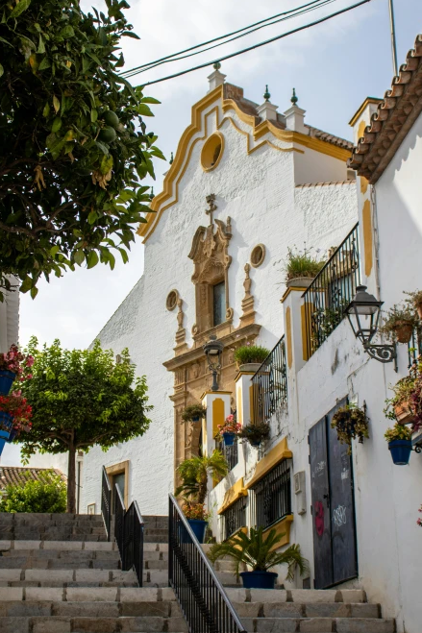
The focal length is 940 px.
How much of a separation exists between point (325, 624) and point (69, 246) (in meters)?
4.99

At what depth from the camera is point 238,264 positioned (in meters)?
24.5

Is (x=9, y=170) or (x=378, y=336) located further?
(x=378, y=336)

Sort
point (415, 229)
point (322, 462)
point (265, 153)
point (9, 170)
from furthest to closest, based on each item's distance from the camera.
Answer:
point (265, 153) → point (322, 462) → point (415, 229) → point (9, 170)

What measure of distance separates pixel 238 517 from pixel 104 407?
522cm

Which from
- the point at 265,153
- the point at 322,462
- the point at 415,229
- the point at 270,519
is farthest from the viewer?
the point at 265,153

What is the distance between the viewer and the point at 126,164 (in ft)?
16.3

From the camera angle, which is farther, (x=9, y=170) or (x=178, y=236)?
(x=178, y=236)

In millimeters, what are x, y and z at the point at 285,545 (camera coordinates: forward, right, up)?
(12689, 1005, -3105)

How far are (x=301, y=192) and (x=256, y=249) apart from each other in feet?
6.45

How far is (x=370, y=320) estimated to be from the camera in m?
8.80

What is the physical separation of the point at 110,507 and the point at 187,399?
1086 centimetres

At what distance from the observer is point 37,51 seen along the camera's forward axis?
3946 mm

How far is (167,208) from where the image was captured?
28.3 metres

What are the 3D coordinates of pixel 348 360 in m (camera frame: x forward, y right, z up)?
(10.61, 1.55, -0.50)

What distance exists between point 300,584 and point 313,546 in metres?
0.74

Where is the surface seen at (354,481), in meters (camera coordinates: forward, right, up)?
(10.12, 1.55, -1.79)

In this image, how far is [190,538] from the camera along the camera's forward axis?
861 centimetres

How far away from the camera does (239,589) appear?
9473 mm

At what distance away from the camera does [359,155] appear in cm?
986

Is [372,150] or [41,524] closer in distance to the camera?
[372,150]

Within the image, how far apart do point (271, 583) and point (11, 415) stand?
14.4ft

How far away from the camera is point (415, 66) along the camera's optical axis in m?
8.71
